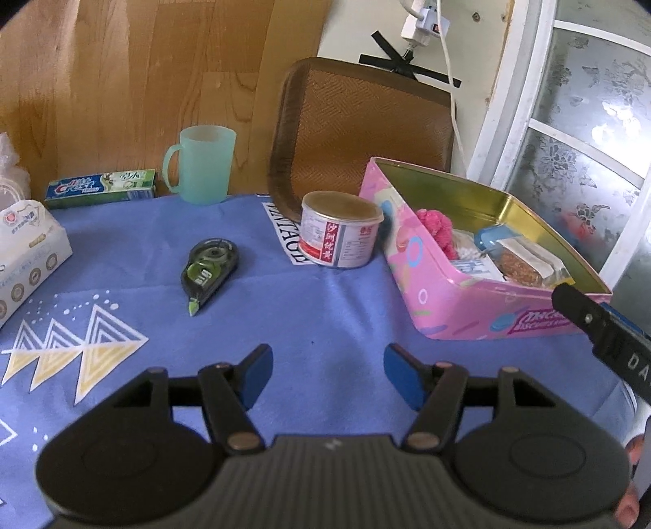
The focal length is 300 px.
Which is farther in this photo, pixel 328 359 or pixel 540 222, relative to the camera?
pixel 540 222

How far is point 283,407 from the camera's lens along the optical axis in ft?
0.57

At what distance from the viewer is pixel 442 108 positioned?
1.585 feet

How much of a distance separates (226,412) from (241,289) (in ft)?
0.62

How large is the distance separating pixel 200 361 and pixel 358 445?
0.16m

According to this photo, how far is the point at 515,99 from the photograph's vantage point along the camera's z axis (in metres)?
0.49

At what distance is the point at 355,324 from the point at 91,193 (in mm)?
408

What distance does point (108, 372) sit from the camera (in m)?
0.16

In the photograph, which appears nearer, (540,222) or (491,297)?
(491,297)

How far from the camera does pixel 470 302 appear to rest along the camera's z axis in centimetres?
22.2

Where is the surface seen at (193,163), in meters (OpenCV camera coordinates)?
(-0.182, -0.151, 0.343)

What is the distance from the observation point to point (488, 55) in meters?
0.46

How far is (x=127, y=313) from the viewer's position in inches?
7.87

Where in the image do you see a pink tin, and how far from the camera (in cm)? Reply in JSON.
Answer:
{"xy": [460, 301], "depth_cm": 22.1}

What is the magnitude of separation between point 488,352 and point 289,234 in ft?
0.81

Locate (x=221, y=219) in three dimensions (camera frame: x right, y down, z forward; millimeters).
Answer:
(-136, -73, 346)

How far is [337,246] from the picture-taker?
0.29m
